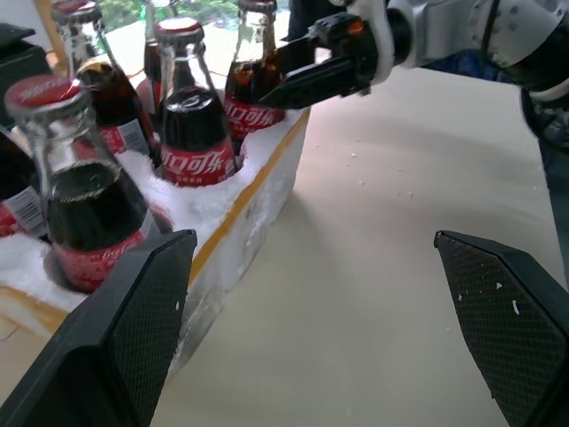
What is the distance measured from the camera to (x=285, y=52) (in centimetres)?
28.9

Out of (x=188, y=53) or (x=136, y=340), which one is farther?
(x=188, y=53)

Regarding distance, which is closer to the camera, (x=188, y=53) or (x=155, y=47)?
(x=188, y=53)

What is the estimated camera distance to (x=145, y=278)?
7.0 centimetres

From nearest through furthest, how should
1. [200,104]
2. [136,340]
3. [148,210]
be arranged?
1. [136,340]
2. [148,210]
3. [200,104]

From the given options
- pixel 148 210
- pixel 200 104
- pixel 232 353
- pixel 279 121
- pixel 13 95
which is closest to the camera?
pixel 13 95

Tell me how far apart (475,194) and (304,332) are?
253 millimetres

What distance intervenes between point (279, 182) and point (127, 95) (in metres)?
0.13

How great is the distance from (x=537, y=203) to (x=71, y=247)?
43.0 centimetres

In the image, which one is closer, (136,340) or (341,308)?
(136,340)

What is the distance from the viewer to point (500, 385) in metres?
0.07

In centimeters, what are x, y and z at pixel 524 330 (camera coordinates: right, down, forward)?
(4.5, 2.2, 6.5)

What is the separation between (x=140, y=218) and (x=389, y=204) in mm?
258

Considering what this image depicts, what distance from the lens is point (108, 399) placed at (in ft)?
0.20

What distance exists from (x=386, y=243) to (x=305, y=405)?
15.8 cm

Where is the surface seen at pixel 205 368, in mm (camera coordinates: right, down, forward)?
(-53, 101, 230)

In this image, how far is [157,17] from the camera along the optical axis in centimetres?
26.1

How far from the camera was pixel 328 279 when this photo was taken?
28.5cm

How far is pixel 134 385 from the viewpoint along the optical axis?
0.06 meters

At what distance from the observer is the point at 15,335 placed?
0.783 ft

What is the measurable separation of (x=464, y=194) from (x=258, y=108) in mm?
249

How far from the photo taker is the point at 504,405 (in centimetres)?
7.0

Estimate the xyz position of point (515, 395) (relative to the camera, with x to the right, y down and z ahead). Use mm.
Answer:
(45, 35, 67)
